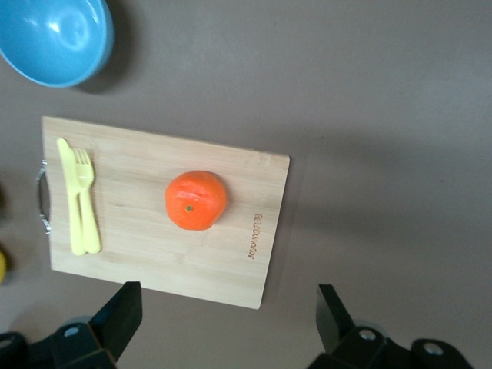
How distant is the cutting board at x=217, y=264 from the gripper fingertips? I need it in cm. 28 centimeters
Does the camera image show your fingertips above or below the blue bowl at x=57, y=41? Below
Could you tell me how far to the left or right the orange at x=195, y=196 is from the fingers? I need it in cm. Left: 5 centimeters
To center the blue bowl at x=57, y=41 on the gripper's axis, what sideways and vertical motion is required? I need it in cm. Left: 22 centimeters / up: 22 centimeters
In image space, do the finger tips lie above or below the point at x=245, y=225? Below
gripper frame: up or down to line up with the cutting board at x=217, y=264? Down
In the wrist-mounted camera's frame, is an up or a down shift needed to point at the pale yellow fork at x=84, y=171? Up
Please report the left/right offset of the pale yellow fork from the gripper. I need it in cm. Left: 21 centimeters
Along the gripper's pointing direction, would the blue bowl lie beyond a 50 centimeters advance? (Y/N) N
